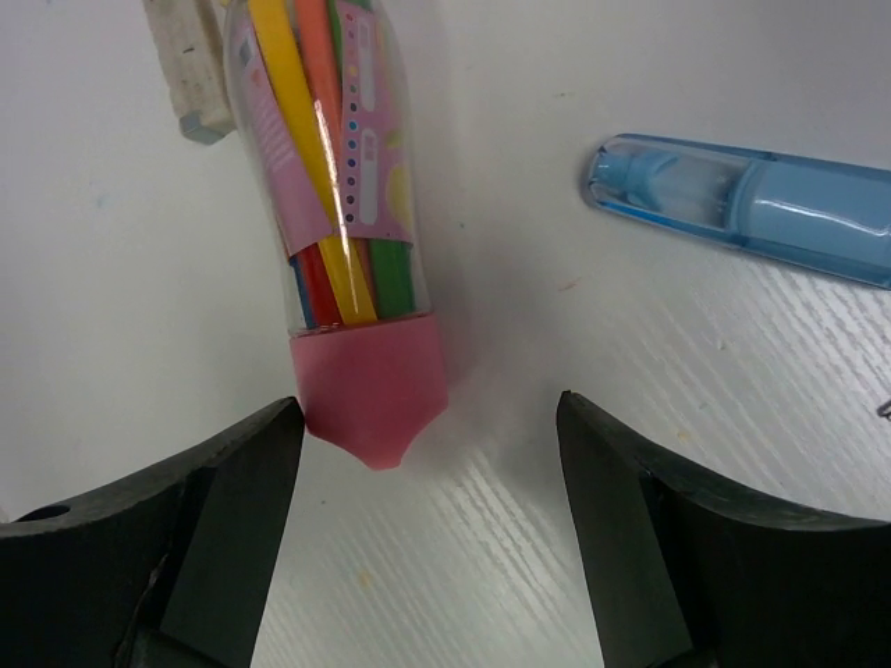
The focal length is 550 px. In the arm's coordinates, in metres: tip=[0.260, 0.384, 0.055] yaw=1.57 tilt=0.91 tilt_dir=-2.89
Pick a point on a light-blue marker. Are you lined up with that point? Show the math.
Light-blue marker: at (815, 215)
Going straight down, the gripper lands at: (429, 409)
Offset right in the image ≈ 0.095 m
Offset up in the image ≈ 0.047 m
Image right, in the arm's axes = (cos(yaw), sin(yaw)) = (cos(1.57), sin(1.57)) = (0.001, 1.000)
Image up, in the arm's axes = (-sin(yaw), cos(yaw)) = (-1.000, 0.001)
Move = offset right · image right + offset up · image up = 0.095 · (0.001, 1.000) + 0.047 · (-1.000, 0.001) = (-0.047, 0.095) m
New position = tip + move = (0.260, 0.384) + (-0.047, 0.095) = (0.213, 0.479) m
Distance to move = √((-0.047)² + 0.095²) = 0.106 m
Lined up (within 0.02 m)? 0.106 ≥ 0.02, so no
